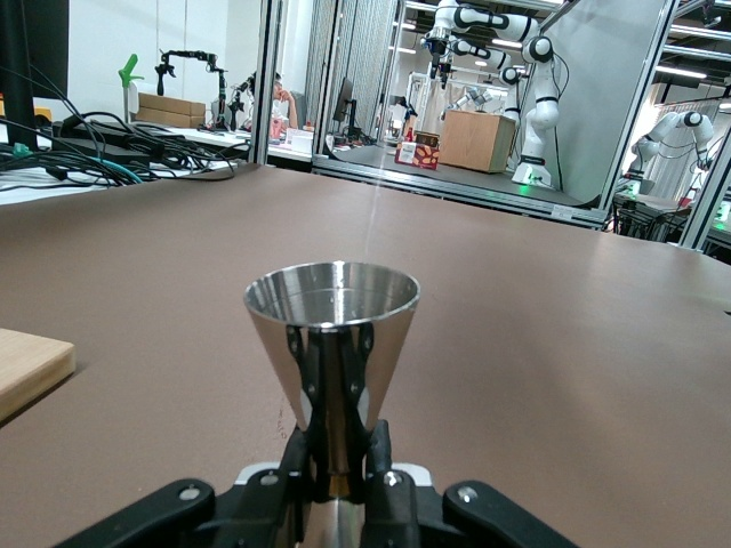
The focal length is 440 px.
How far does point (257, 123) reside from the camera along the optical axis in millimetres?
1175

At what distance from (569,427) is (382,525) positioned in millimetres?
233

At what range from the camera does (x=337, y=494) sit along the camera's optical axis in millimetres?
128

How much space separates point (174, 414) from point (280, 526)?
0.155m

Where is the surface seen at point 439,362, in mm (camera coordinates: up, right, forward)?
(-63, 53, 335)

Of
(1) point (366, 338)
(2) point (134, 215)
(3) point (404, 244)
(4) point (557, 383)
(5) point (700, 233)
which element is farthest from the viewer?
(5) point (700, 233)

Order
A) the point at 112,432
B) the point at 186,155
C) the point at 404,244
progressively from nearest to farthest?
the point at 112,432 → the point at 404,244 → the point at 186,155

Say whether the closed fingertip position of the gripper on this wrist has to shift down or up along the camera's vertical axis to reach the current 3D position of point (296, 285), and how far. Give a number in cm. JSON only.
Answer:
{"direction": "up", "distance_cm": 6.0}

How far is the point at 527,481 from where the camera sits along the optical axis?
23.0cm

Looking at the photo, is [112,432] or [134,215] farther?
[134,215]

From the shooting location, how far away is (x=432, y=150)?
7.254ft

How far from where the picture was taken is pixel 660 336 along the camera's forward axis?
47.8 centimetres

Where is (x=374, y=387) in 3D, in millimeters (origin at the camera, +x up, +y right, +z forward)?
(-27, 1, 108)

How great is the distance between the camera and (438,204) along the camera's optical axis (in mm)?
1121

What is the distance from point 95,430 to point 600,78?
247.6cm

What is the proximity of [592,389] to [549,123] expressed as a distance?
2.209m

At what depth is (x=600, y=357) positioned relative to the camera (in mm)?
394

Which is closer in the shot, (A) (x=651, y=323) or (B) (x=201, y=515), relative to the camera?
(B) (x=201, y=515)

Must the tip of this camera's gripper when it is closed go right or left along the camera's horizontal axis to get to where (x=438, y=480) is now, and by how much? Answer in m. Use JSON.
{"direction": "right", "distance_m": 0.045}

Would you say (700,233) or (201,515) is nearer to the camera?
(201,515)

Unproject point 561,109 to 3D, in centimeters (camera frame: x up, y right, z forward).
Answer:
(94.6, 107.0, 244.7)

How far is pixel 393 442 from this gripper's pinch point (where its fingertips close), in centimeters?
8.5

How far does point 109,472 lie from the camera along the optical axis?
0.190 m

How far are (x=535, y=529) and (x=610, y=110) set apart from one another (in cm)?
220.1

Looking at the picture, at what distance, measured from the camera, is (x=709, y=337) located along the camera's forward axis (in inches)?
19.78

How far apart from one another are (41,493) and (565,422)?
0.282 meters

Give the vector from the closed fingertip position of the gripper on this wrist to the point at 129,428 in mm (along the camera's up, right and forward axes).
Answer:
(-12, -108, 53)
